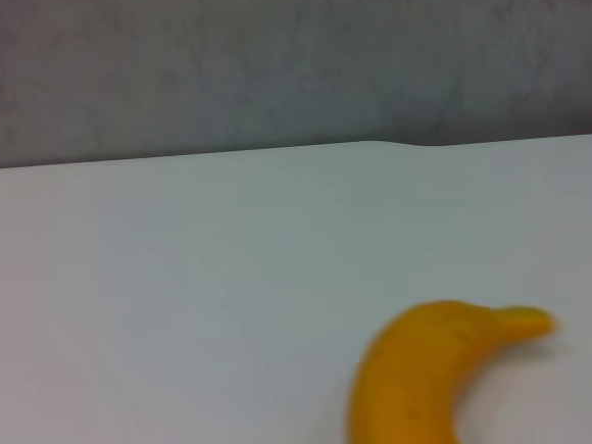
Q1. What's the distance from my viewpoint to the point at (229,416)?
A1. 0.256 meters

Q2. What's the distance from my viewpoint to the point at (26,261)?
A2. 0.376 meters

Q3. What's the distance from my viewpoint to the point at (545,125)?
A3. 0.520 meters

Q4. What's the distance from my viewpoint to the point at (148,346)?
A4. 0.299 meters

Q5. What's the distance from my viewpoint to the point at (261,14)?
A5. 0.459 meters

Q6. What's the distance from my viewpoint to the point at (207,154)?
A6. 0.510 meters

